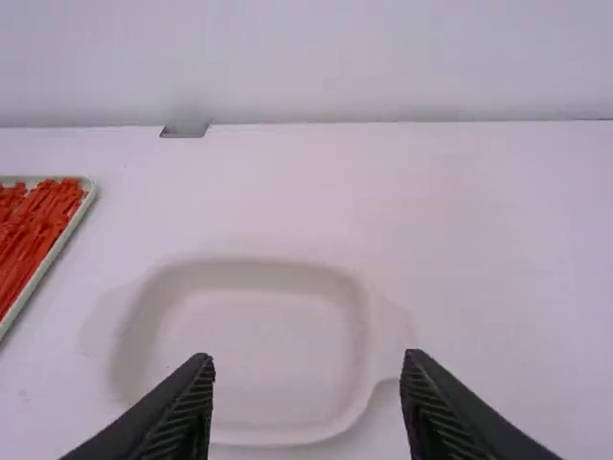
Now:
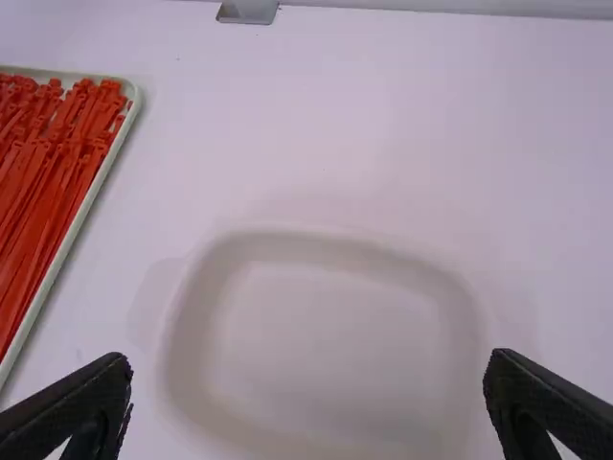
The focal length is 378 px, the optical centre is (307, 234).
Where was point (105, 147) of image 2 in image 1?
[63, 223]
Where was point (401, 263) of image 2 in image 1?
[306, 272]
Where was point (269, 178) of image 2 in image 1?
[203, 235]
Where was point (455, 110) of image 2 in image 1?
[341, 179]
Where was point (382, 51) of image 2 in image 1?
[286, 148]
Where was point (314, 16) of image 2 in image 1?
[236, 130]
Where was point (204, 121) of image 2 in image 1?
[150, 202]
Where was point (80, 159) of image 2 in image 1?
[40, 234]
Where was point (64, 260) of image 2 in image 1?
[17, 314]
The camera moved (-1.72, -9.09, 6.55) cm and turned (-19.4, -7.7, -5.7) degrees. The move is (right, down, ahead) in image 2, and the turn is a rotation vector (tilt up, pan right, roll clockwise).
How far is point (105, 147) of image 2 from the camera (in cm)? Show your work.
Same point in image 1: (63, 223)
Lens distortion: small
Corrected for the turn = (63, 223) rotated by (19.4, 7.7, 5.7) degrees = (123, 72)
Disparity in y = 72 - 147 = -75 px
Pixels from centre = 72 - 234 = -162 px
Depth = (focal length × move down - pixels from centre × move ahead) / disparity = (378 × (-9.09) - (-162) × 6.55) / (-75) = (-3436.02 - (-1061.1)) / (-75) = -2374.92 / (-75) = 31.7 cm
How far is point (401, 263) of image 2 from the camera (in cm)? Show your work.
Same point in image 1: (306, 272)
Lens distortion: small
Corrected for the turn = (306, 272) rotated by (19.4, 7.7, 5.7) degrees = (361, 144)
Disparity in y = 144 - 263 = -119 px
Pixels from centre = 144 - 234 = -90 px
Depth = (focal length × move down - pixels from centre × move ahead) / disparity = (378 × (-9.09) - (-90) × 6.55) / (-119) = (-3436.02 - (-589.5)) / (-119) = -2846.52 / (-119) = 23.9 cm
